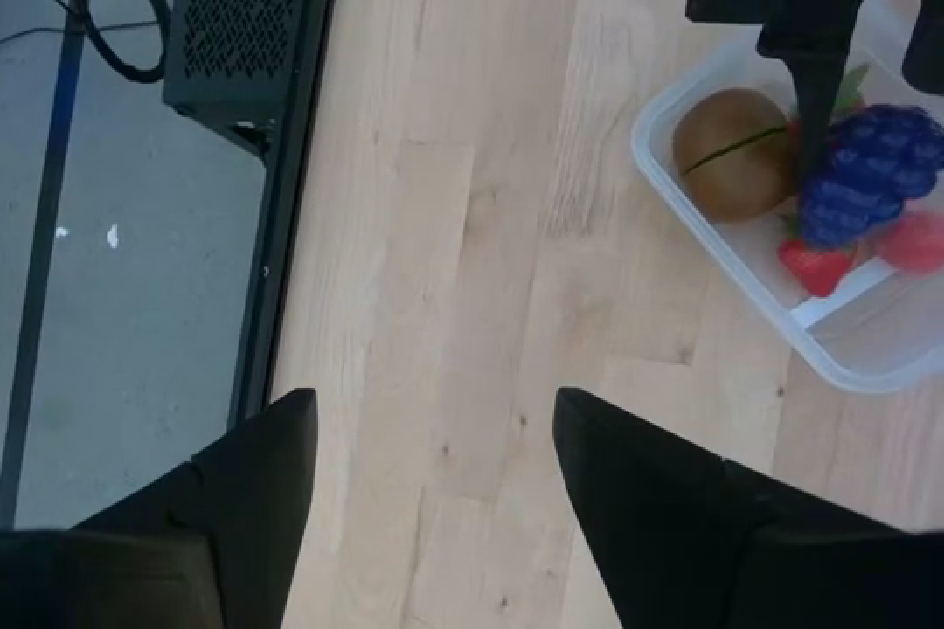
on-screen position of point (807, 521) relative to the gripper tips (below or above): below
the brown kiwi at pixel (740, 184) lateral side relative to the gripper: right
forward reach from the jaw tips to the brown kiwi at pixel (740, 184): 7 in
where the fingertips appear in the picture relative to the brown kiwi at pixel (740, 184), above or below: below
